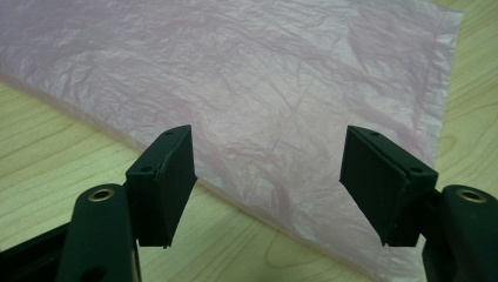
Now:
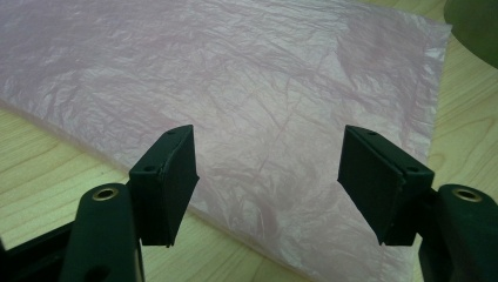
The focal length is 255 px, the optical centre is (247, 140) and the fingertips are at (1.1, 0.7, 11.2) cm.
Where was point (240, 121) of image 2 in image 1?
[252, 102]
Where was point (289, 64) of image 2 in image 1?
[300, 48]
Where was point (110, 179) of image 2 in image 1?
[125, 157]
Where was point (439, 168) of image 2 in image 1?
[451, 149]
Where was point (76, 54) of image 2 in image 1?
[89, 36]
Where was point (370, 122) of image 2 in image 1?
[382, 105]
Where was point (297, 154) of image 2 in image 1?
[309, 134]
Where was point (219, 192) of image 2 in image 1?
[232, 169]
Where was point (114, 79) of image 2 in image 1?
[127, 61]
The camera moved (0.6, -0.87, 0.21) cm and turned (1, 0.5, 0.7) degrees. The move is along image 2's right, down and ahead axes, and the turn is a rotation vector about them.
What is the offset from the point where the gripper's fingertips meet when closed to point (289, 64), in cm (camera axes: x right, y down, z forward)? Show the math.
Same point in image 1: (300, 48)
Lens distortion: small
Without the rotation = (300, 48) rotated by (-1, -0.5, -0.7) degrees = (296, 53)
Parallax in y = 53 - 64 = -11 px
Pixels from centre = 53 - 140 = -87 px
Depth = (focal length * move down - pixels from centre * move ahead) / parallax = (255 * (-0.87) - (-87) * 0.21) / (-11) = (-221.85 - (-18.27)) / (-11) = -203.58 / (-11) = 18.5 cm
Right of the camera = (x - centre x) * depth / focal length = (289 - 247) * 18.5 / 255 = 3.0 cm
Down from the camera = (y - centre y) * depth / focal length = (64 - 140) * 18.5 / 255 = -5.5 cm
Offset = (right, down, depth) - fingertips = (3.0, -5.5, 18.5) - (1.1, 0.7, 11.2) = (1.9, -6.2, 7.3) cm
Between the fingers? no
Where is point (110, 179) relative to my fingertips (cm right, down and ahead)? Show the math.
Same point in image 1: (125, 157)
Lens distortion: small
Without the rotation = (125, 157) rotated by (-1, -0.5, -0.7) degrees = (122, 163)
Parallax in y = 163 - 179 = -16 px
Pixels from centre = 163 - 140 = 23 px
Depth = (focal length * move down - pixels from centre * move ahead) / parallax = (255 * (-0.87) - 23 * 0.21) / (-16) = (-221.85 - 4.83) / (-16) = -226.68 / (-16) = 14.2 cm
Right of the camera = (x - centre x) * depth / focal length = (110 - 247) * 14.2 / 255 = -7.6 cm
Down from the camera = (y - centre y) * depth / focal length = (179 - 140) * 14.2 / 255 = 2.2 cm
Offset = (right, down, depth) - fingertips = (-7.6, 2.2, 14.2) - (1.1, 0.7, 11.2) = (-8.7, 1.5, 3.0) cm
Between the fingers? no
